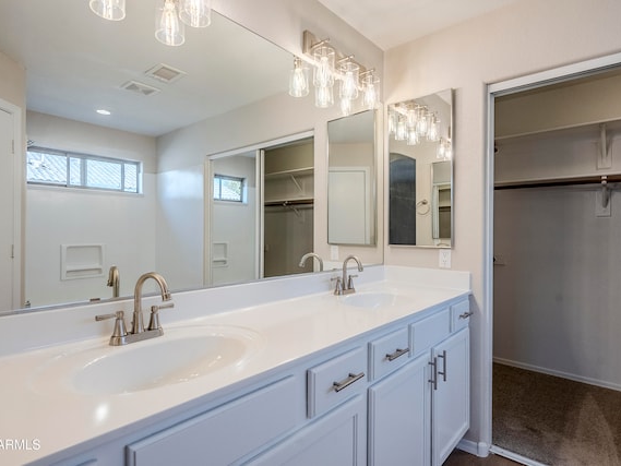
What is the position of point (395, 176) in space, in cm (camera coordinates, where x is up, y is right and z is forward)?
(37, 56, 226)

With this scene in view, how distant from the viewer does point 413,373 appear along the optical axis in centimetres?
140

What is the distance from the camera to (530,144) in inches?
113

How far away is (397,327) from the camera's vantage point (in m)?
1.31

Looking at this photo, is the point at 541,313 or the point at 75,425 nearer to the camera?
the point at 75,425

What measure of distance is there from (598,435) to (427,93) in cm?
222

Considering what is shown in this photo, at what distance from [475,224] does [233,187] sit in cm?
132

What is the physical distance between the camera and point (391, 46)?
2257 mm

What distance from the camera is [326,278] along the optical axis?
191 centimetres

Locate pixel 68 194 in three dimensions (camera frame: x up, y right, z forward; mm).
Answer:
(117, -743, 1066)

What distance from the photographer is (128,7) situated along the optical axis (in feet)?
3.77

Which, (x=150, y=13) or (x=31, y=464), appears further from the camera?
(x=150, y=13)

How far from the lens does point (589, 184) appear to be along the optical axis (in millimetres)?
2617

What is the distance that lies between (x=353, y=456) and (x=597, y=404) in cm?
223

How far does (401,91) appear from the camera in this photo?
7.33 feet

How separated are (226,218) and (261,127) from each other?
0.49m

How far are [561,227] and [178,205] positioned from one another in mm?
2883

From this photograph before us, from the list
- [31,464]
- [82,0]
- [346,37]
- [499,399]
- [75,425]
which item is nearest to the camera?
[31,464]

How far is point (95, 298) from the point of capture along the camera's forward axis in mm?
1084

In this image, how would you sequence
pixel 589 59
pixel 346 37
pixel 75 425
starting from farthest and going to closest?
pixel 346 37, pixel 589 59, pixel 75 425

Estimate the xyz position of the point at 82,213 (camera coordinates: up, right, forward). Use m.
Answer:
(0.06, -0.71, 1.09)

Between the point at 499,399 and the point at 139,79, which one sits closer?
the point at 139,79

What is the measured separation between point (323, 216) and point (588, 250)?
2144mm
